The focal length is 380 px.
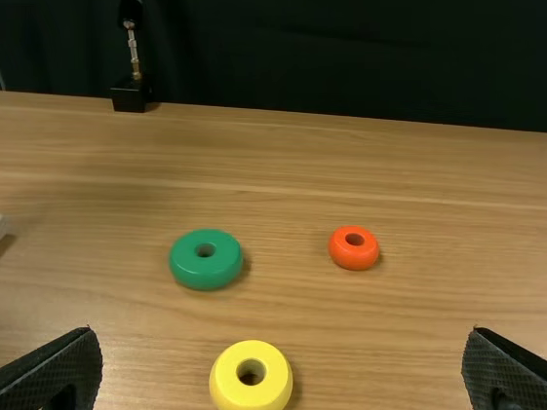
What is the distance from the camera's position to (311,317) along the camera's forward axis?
0.922 ft

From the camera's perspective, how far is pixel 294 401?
22.8 cm

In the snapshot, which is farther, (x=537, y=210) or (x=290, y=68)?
(x=290, y=68)

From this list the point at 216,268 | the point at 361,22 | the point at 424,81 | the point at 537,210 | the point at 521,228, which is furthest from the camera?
the point at 424,81

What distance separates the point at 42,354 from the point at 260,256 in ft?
0.850

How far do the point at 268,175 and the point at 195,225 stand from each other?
0.392ft

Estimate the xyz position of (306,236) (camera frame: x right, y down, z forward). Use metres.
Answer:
(0.032, 0.030, 0.359)

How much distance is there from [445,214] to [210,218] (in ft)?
0.812

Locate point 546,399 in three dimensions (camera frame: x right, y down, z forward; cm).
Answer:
(4.7, 3.4, 6.4)

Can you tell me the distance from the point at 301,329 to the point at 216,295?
71 mm

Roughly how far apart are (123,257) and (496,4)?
0.673 m

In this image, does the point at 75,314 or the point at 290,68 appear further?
the point at 290,68

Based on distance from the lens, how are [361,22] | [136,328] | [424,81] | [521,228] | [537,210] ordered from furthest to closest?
[424,81], [361,22], [537,210], [521,228], [136,328]

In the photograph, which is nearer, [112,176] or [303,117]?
[112,176]

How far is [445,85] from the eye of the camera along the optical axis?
26.62 inches

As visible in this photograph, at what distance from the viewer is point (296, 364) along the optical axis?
0.249 meters

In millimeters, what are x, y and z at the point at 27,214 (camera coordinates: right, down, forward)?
(-233, 9, 359)

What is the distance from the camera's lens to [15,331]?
0.257 meters

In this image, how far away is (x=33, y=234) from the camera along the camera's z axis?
338mm

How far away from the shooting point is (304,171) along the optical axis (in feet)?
1.501

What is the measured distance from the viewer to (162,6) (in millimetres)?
640

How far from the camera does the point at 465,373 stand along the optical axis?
0.092 meters

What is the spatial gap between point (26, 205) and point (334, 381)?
32.9cm
